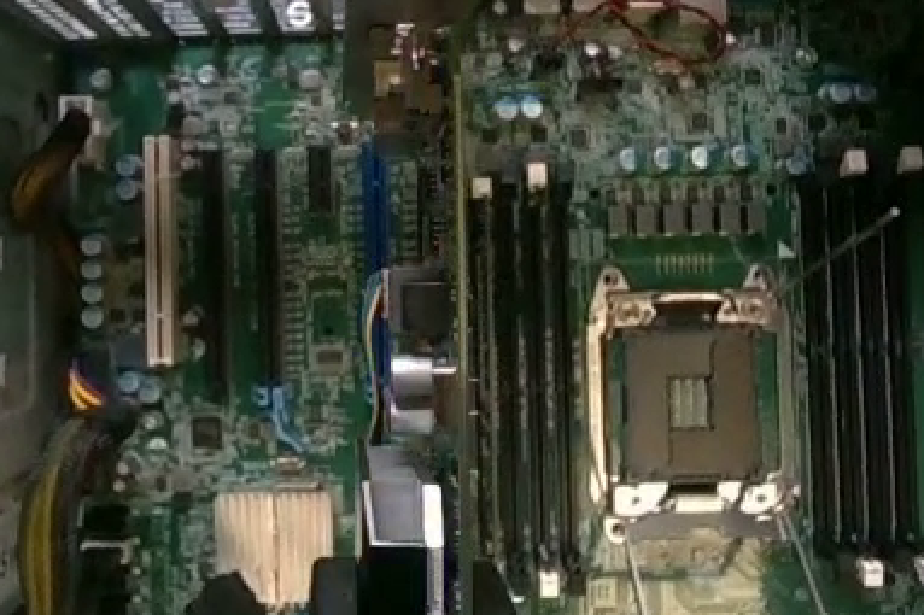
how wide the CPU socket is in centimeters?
7.2
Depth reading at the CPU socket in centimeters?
35.5
